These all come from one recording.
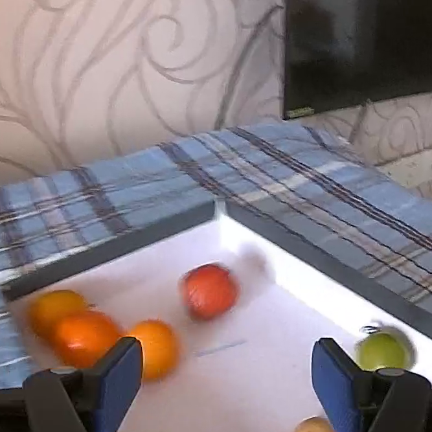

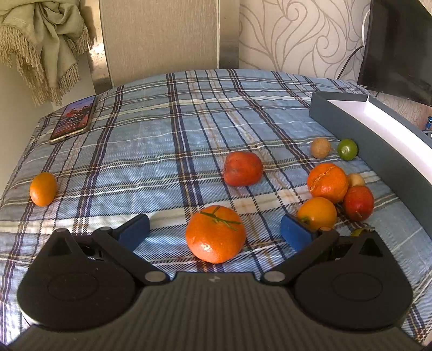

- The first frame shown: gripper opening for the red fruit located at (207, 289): 3.6 cm.
